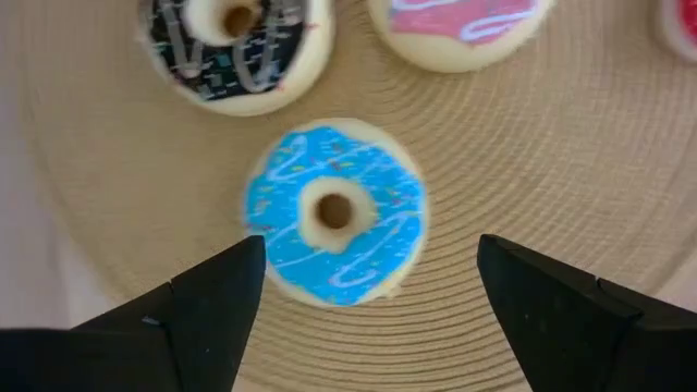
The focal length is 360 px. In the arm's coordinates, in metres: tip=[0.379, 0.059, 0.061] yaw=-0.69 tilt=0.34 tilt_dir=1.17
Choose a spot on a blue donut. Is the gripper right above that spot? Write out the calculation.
Blue donut: at (332, 213)
Spot straight below the gripper: (382, 238)
Error right in the image ≈ -0.022 m
Error up in the image ≈ 0.008 m
Image right, in the arm's axes = (cos(yaw), sin(yaw)) = (cos(-0.69), sin(-0.69)) = (0.771, -0.637)
Image up, in the arm's axes = (-sin(yaw), cos(yaw)) = (0.637, 0.771)
Move = error right × image right + error up × image up = -0.022 × (0.771, -0.637) + 0.008 × (0.637, 0.771) = (-0.012, 0.020) m
Target = tip + move = (0.379, 0.059) + (-0.012, 0.020) = (0.367, 0.079) m
Length of the move = √((-0.012)² + 0.020²) = 0.023 m
Lined up (within 0.02 m)? 0.023 ≥ 0.02, so no
